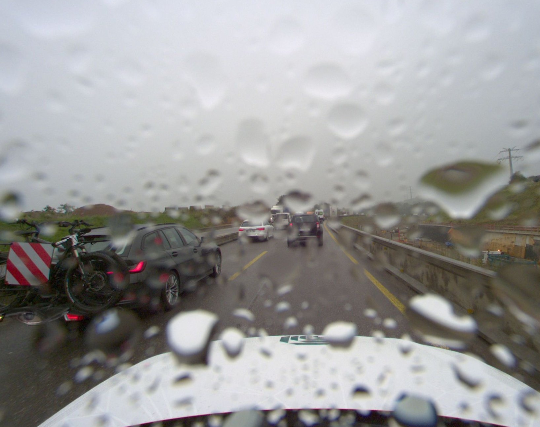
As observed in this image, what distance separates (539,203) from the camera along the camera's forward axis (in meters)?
62.7

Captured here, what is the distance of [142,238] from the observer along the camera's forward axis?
4.66 meters

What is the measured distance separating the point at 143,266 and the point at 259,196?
573 inches

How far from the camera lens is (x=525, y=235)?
52.6m

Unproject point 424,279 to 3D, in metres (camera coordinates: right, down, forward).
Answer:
(2.79, 1.17, 5.52)

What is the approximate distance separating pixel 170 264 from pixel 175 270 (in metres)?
0.43

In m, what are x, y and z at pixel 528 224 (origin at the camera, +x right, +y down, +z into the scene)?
(50.09, 2.10, 57.26)

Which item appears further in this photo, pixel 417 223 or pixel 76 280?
pixel 417 223

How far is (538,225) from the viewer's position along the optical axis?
48341mm

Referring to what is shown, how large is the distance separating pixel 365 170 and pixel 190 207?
33.5 m

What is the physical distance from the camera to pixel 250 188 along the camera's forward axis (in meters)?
19.2

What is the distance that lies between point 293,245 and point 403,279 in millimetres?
8998

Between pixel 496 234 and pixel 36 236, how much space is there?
78.6 meters

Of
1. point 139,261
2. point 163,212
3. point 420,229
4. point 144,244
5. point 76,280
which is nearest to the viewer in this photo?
point 76,280

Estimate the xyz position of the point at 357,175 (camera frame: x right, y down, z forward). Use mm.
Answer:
(14483, -6149, 50856)

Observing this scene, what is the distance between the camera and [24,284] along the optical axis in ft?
12.6

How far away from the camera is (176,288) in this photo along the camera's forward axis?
530 cm

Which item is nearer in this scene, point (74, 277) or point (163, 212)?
point (74, 277)

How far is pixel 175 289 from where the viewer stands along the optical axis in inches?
201

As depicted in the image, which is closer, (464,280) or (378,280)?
(464,280)

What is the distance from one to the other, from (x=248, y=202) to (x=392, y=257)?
1260cm

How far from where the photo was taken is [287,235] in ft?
50.9

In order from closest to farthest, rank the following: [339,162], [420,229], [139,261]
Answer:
[139,261]
[420,229]
[339,162]
